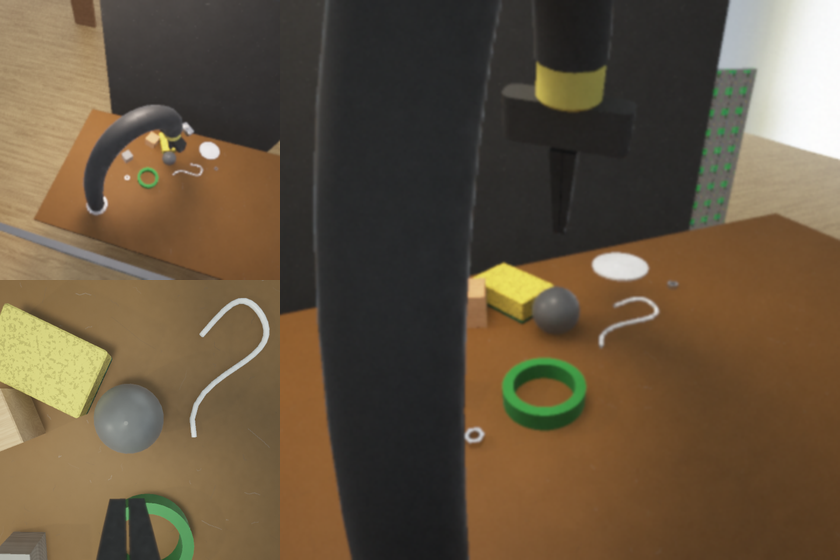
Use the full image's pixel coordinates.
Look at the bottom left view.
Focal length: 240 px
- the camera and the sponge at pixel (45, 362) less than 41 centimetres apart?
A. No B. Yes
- B
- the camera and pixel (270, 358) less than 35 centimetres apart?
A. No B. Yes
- B
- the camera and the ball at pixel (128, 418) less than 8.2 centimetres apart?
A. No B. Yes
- A
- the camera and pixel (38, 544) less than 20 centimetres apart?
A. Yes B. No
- B
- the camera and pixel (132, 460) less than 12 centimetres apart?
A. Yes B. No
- B
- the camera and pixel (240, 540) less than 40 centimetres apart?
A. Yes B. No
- A
